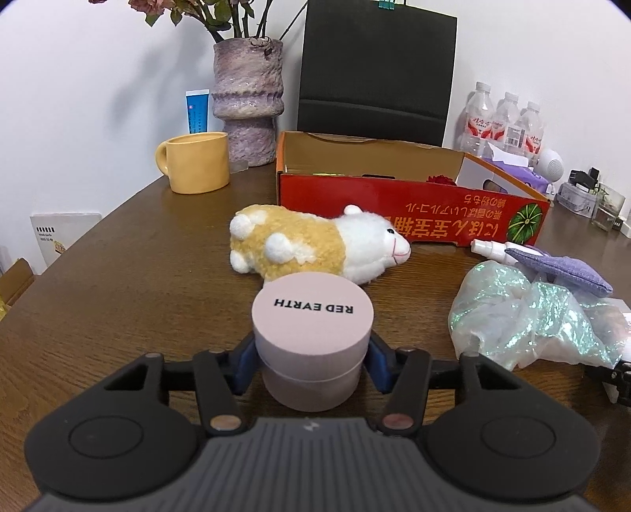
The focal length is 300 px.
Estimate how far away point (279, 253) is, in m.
0.172
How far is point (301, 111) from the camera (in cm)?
43.7
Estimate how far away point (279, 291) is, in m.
0.132
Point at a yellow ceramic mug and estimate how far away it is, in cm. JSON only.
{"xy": [193, 160], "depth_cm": 35.9}
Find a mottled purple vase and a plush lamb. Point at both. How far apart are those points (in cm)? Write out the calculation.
Mottled purple vase: at (248, 64), depth ≈ 39.1 cm
Plush lamb: at (275, 242), depth ≈ 17.4 cm
Difference across the image ≈ 32.4 cm
Depth difference = 39.1 - 17.4 = 21.7 cm
Straight-line distance = √(difference across the image² + depth difference²) = √(32.4² + 21.7²) = 39.0 cm
